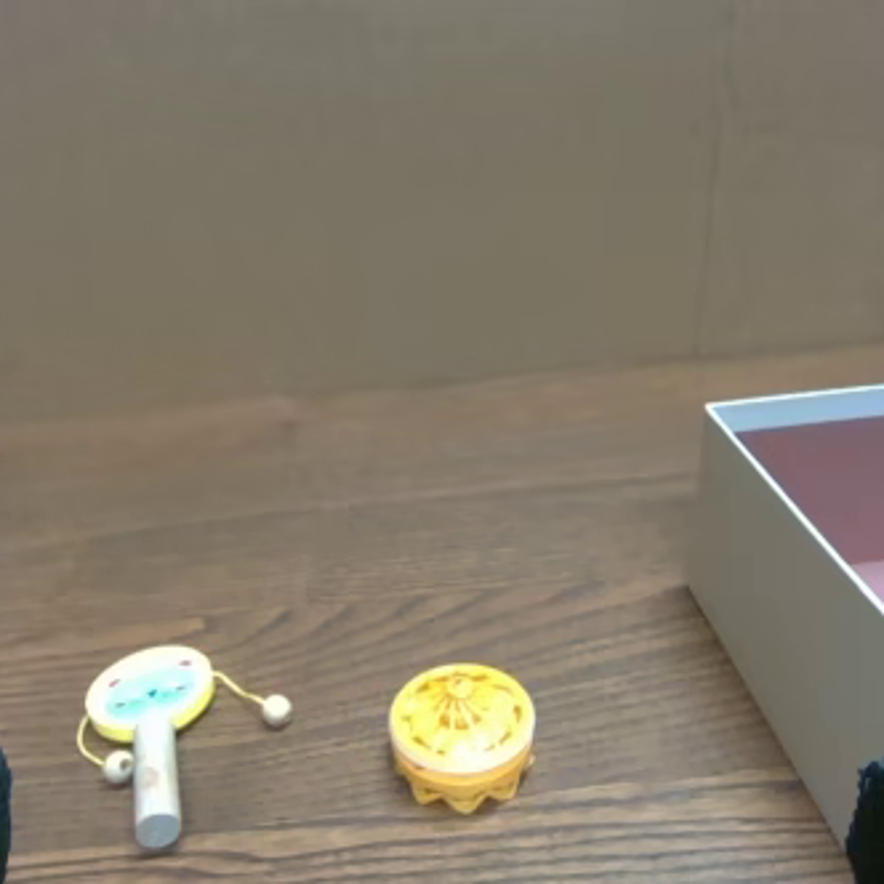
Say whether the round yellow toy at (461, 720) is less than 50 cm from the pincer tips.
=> yes
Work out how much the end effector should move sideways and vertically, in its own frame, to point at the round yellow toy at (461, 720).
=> 1.0 cm to the right / 13.7 cm down
